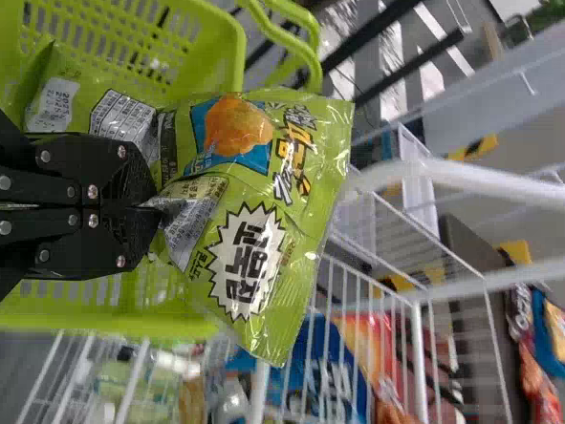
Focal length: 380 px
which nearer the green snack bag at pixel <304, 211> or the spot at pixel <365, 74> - The green snack bag at pixel <304, 211>
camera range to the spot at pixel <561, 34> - 1.81 meters
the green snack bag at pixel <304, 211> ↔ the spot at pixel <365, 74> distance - 3.01 meters
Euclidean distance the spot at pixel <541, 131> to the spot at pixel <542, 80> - 0.28 meters
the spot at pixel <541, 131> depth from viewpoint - 1.67 meters
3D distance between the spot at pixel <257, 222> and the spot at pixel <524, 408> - 1.24 meters
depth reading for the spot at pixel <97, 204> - 0.14 meters
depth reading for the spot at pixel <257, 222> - 0.16 meters
